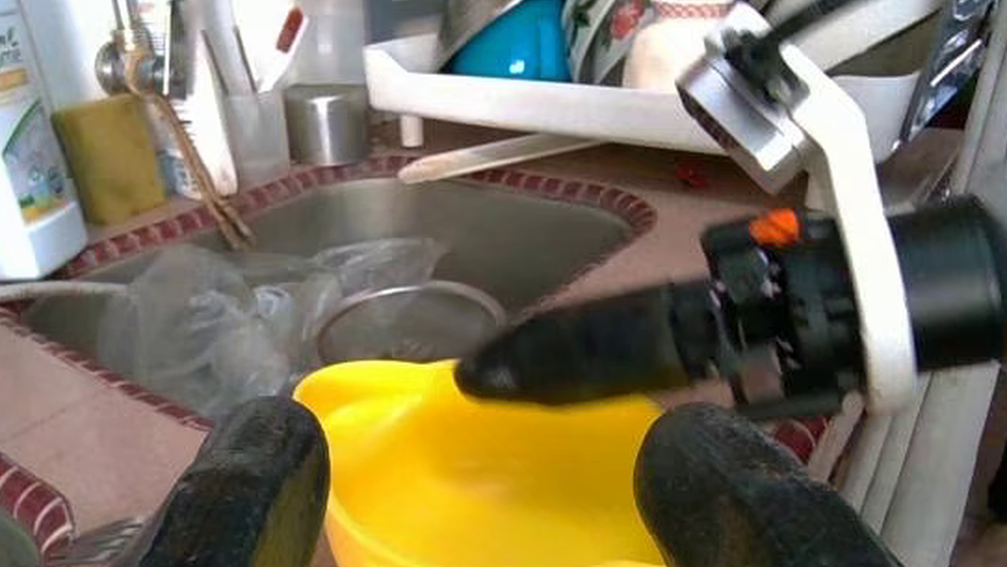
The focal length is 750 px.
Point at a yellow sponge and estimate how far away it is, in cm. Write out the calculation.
Position in the image: (106, 134)
Opposite edges: (94, 102), (127, 216)
Span in the image = √((127 − 94)² + (216 − 102)²) = 119 px
Actual span ≈ 8.8 cm
Depth = focal length × actual span / span in the image = 750 × 8.8 / 119 = 55.5 cm
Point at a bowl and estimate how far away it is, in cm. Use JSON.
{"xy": [610, 4], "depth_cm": 64.1}
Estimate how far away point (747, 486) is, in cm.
8.0
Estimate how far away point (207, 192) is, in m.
0.63
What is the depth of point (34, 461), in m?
0.33
